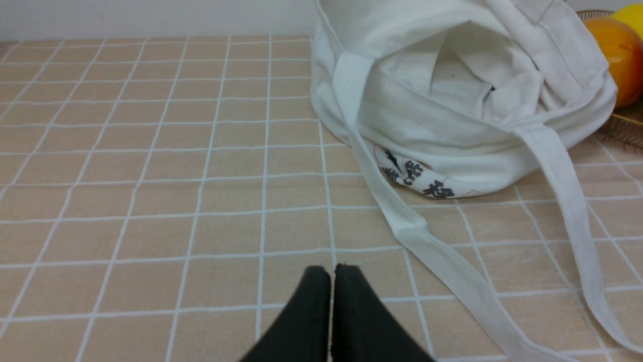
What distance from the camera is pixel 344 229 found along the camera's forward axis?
12.33 inches

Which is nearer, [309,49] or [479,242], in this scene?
[479,242]

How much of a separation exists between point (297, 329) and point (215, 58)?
18.15 inches

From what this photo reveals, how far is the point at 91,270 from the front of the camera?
11.26 inches

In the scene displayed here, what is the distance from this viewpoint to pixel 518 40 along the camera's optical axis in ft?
1.25

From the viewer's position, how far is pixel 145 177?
352 mm

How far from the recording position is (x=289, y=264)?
0.29 m

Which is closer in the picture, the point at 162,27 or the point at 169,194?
the point at 169,194

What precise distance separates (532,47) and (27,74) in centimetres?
48.5

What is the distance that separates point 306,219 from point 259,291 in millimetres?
65

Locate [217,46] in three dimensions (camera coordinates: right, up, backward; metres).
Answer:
(-0.121, 0.160, -0.518)

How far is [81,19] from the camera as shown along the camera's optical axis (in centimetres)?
51.5

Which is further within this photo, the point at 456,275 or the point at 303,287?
the point at 456,275

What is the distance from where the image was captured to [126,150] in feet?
1.23

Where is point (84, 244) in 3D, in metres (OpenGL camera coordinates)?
(-0.158, -0.038, -0.301)

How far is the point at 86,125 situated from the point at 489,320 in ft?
1.18

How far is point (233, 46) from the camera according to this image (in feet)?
1.70
